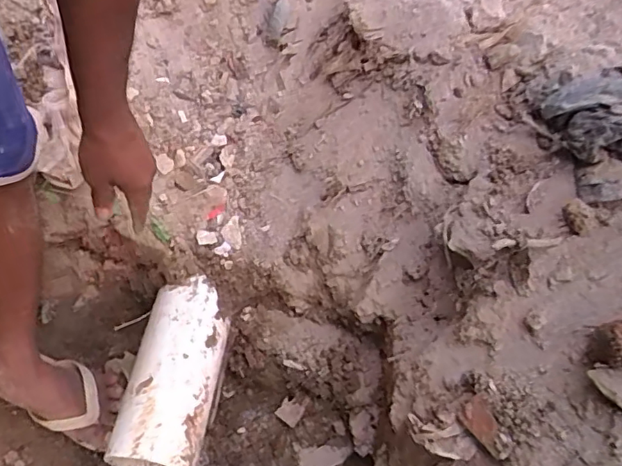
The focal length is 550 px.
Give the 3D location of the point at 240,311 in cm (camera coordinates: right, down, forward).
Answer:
(-10.6, 11.7, 82.1)

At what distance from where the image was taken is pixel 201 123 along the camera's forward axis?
84.4cm

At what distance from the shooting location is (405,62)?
69.8cm

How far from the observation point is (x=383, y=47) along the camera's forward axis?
2.347 feet

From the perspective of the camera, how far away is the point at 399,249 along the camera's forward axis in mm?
727

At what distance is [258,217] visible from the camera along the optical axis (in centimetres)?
80.7

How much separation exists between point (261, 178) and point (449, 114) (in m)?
0.293

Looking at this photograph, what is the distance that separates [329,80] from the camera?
794mm

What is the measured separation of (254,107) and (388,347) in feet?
1.371

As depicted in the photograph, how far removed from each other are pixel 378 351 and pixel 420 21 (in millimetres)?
459

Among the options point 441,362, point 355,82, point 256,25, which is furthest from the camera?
point 256,25

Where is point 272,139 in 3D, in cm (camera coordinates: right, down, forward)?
(-6.0, -14.3, 83.6)

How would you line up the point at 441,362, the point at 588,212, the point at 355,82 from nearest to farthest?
the point at 588,212
the point at 441,362
the point at 355,82

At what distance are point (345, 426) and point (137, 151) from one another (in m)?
0.531

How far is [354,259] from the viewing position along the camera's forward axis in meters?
0.762

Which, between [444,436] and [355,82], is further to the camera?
[355,82]

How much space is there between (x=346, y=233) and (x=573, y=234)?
0.296 metres

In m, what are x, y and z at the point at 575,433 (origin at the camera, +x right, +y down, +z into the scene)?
(0.242, 0.183, 0.512)

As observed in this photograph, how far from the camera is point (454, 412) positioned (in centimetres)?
58.2

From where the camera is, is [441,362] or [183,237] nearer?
[441,362]

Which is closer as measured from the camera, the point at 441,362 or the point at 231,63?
the point at 441,362

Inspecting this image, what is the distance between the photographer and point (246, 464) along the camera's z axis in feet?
2.805

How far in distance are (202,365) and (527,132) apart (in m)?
0.502
